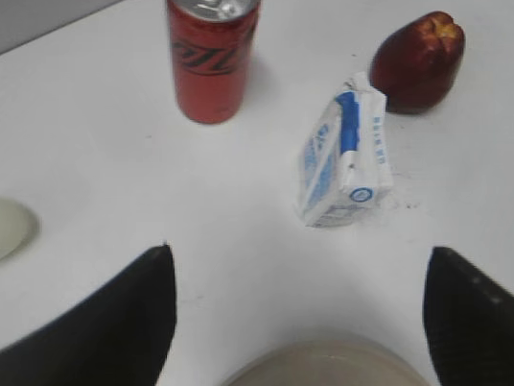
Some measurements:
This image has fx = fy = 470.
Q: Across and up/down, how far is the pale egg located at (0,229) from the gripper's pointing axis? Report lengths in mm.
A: 205 millimetres to the left, then 89 millimetres down
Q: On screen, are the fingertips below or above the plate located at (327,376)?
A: Above
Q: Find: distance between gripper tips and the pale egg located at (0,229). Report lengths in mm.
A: ~292 millimetres
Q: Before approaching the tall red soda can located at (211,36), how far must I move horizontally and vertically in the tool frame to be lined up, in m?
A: 0.052 metres to the left, then 0.042 metres up
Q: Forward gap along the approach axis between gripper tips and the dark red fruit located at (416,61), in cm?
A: ~27.8 centimetres
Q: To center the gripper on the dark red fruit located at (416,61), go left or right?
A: Right
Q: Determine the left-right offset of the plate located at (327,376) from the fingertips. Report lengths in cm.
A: 2.0 centimetres to the right
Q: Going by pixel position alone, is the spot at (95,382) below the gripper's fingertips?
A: Yes
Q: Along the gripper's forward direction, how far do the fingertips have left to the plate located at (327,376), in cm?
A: ~14.4 centimetres
